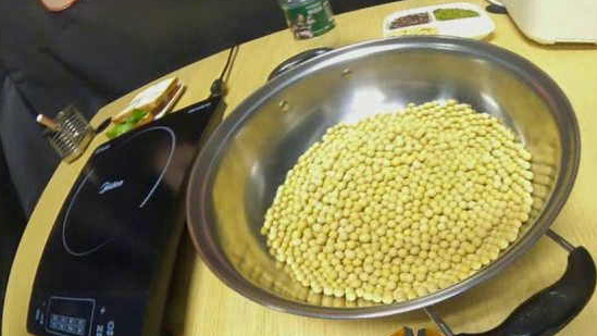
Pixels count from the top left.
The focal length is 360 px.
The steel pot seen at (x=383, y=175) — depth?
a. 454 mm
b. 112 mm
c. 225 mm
c
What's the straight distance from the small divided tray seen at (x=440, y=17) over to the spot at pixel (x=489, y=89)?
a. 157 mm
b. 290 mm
b
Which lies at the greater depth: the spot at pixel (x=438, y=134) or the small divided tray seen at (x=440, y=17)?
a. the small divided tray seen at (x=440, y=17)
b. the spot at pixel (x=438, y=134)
a
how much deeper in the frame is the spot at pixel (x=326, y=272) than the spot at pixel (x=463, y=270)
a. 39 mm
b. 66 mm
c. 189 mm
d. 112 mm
a
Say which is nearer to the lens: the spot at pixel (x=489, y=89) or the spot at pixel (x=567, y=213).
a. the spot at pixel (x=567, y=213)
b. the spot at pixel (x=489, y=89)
a
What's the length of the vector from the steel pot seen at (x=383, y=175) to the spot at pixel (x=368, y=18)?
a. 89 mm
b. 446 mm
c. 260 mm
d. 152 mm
b
